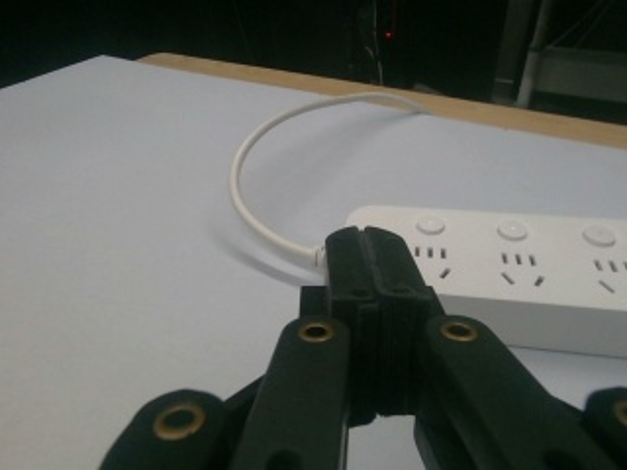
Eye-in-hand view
Camera-to-pixel column 510, row 61 range, in centimeters? Roughly is fine. Leave out the unit. -> 186
Need depth of pixel column 226, row 87 from the camera. In centimeters, please. Roughly is fine. Leave out the unit. -> 52
How far into the scene is pixel column 351, row 284, counting from the camera, in centimeters? Roughly is fine. Leave out the unit. -> 8
Can you tell how far pixel column 283, row 196 is from the camera, in centimeters? Roughly is fine. Leave out the unit. -> 31
